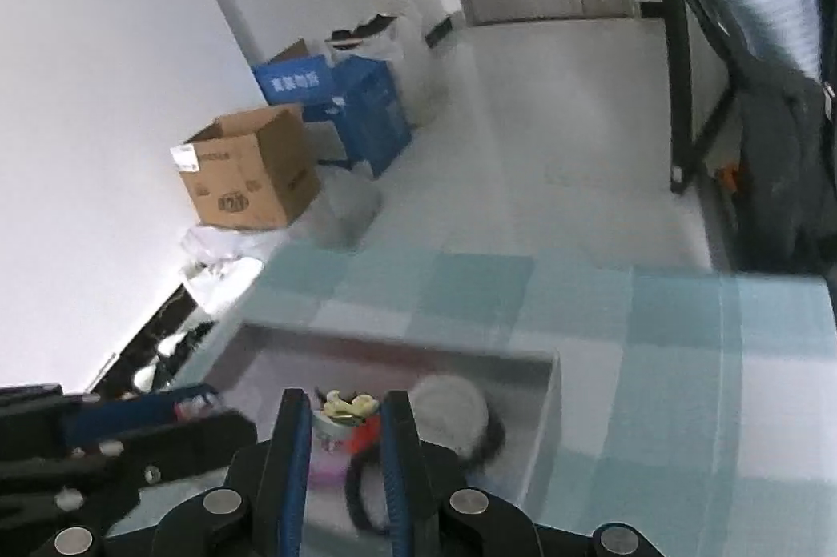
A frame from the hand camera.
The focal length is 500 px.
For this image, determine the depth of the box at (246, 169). ~982 millimetres
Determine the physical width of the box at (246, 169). ~293 millimetres
